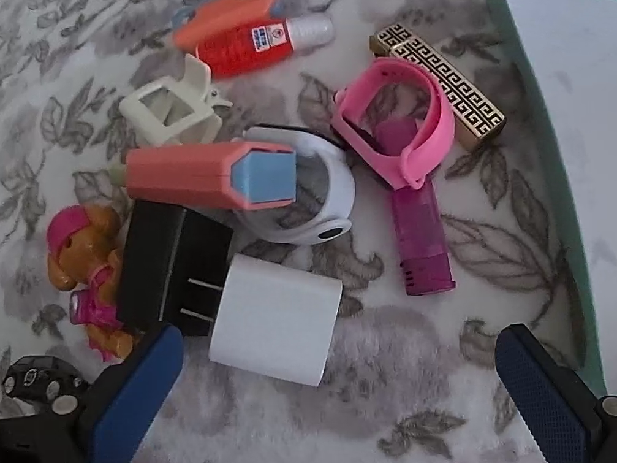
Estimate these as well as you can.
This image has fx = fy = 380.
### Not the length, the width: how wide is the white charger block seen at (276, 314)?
0.041 m

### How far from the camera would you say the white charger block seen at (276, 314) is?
0.128 m

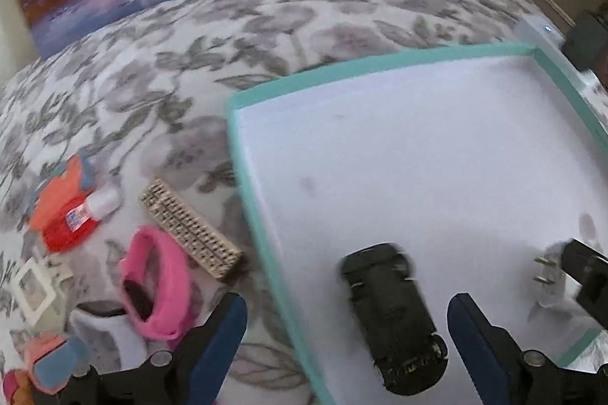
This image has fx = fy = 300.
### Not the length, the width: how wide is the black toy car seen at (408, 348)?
0.031 m

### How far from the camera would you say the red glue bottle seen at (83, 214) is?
0.150 m

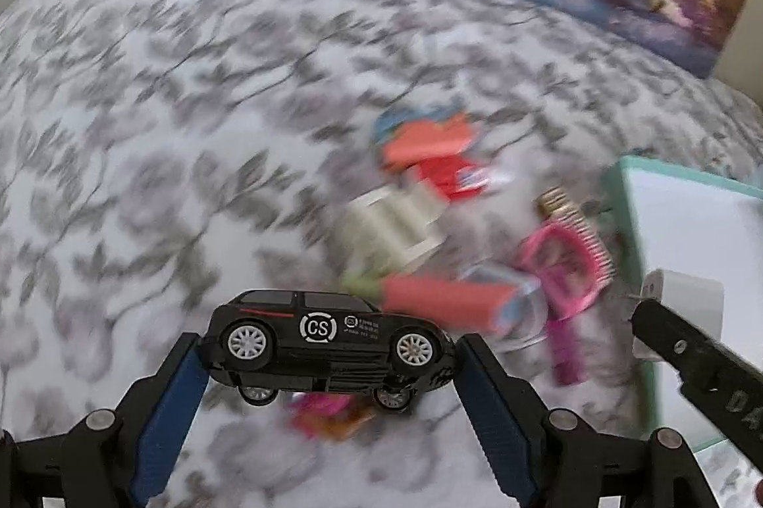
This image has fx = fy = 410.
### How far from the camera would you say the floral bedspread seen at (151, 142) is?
0.295 m

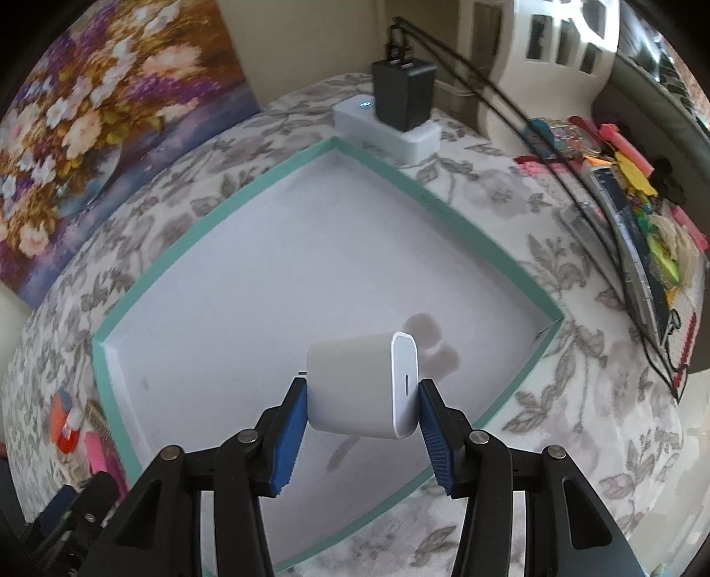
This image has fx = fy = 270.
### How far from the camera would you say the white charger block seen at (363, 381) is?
0.099 m

